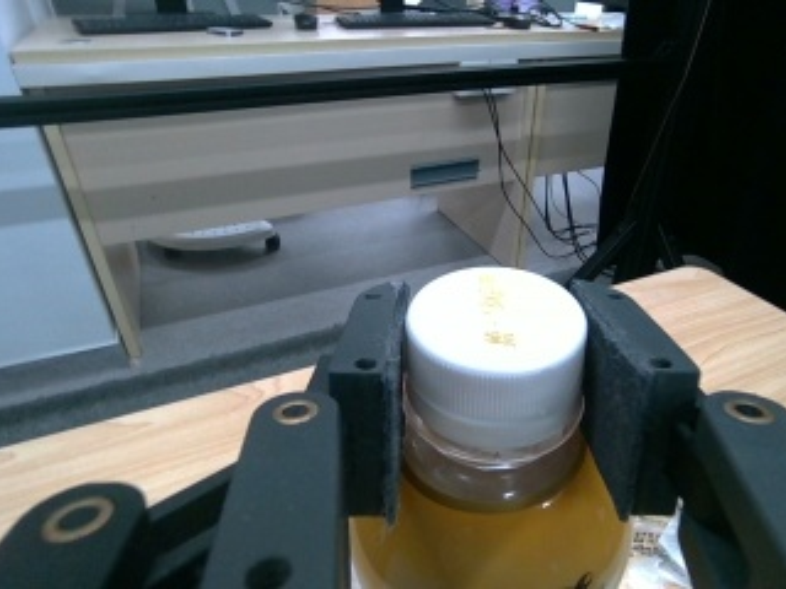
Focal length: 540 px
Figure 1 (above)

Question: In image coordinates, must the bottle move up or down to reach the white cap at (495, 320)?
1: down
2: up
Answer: 2: up

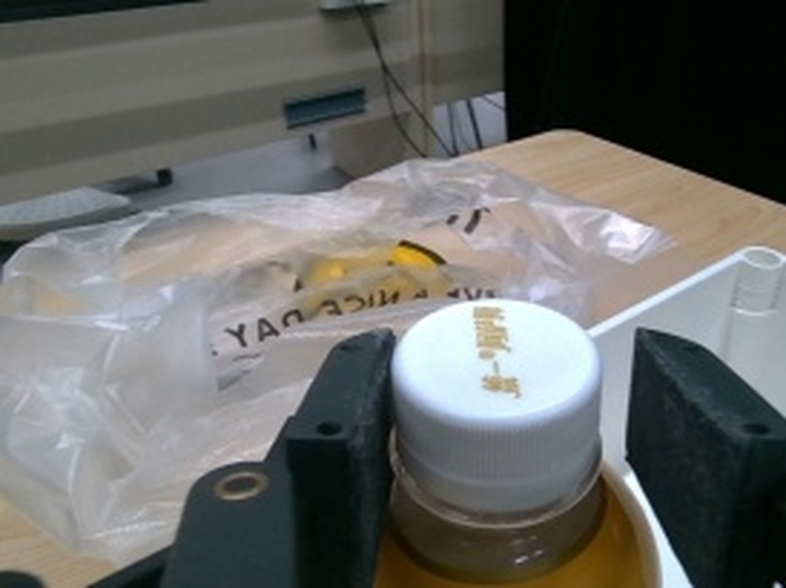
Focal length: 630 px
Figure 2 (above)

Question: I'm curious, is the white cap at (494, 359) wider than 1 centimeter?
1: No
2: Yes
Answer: 2: Yes

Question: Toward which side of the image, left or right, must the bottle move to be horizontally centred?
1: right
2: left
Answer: 2: left

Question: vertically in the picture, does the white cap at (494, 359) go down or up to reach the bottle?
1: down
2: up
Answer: 1: down

